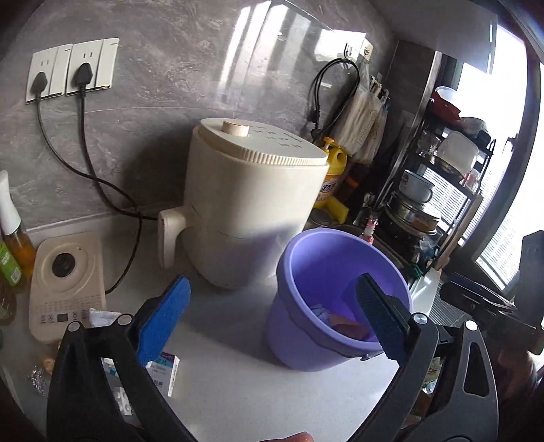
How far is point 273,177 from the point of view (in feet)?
0.81

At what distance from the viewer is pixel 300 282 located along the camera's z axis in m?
0.34

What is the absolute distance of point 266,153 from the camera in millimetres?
231

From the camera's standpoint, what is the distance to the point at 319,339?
0.17 meters

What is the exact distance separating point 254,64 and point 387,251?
685 mm

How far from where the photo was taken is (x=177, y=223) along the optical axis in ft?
0.96

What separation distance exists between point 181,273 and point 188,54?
0.40m

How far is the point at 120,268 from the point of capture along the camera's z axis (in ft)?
1.02

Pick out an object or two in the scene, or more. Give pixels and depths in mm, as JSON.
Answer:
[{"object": "purple bucket", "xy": [337, 265], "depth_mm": 335}, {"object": "small medicine box", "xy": [166, 368], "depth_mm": 197}]

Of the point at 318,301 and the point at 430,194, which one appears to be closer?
the point at 318,301

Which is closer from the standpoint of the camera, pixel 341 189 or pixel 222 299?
pixel 222 299

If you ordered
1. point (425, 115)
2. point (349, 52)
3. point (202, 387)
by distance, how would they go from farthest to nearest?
point (425, 115), point (349, 52), point (202, 387)

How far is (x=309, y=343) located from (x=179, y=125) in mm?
412

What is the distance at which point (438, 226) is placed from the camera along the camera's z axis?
688 mm

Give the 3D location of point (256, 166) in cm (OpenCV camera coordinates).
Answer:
(-1.7, -5.8, 23.1)

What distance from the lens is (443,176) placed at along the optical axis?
513 mm

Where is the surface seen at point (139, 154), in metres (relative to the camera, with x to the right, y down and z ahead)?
(-0.251, -0.121, 0.328)

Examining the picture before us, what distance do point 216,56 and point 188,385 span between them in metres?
0.54
